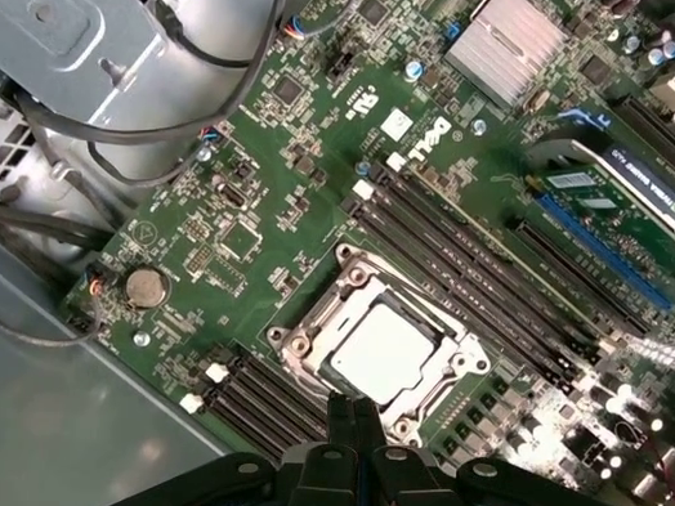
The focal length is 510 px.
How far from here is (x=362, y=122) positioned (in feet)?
0.869

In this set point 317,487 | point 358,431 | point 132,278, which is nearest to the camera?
point 317,487

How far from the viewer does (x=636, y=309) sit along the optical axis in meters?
0.282

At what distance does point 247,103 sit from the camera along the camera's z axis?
0.859 ft

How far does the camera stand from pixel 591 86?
269 millimetres

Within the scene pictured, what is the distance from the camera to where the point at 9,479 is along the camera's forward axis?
267 millimetres

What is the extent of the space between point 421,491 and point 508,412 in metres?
0.198

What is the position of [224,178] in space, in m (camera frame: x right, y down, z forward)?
(-0.058, -0.039, 0.262)

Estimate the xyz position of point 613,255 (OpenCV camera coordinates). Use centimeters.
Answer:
(14.3, 0.1, 26.6)

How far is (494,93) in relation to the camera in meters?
0.258

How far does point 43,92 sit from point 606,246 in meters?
0.263

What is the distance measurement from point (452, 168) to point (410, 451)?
0.182 metres

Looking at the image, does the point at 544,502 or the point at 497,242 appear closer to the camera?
the point at 544,502

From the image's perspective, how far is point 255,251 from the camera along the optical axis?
0.269 meters

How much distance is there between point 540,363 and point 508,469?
180 mm

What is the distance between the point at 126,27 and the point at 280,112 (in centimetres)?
9.8

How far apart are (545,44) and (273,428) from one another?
0.795ft

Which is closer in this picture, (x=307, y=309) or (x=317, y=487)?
(x=317, y=487)

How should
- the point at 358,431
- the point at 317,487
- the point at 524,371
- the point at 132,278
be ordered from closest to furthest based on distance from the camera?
the point at 317,487
the point at 358,431
the point at 132,278
the point at 524,371

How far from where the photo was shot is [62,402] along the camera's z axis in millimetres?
263

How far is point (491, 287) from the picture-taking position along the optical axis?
0.274 meters

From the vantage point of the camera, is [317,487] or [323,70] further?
[323,70]

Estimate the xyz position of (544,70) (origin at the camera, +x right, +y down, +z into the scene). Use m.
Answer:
(0.108, -0.096, 0.267)
